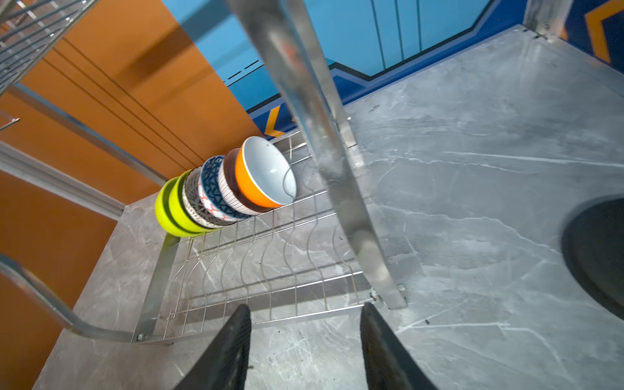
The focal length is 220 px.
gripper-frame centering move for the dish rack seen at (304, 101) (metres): left: 0.002 / up: 0.075
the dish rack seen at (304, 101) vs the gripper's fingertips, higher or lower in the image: higher
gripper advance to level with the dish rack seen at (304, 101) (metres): 0.063
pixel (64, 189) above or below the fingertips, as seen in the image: above
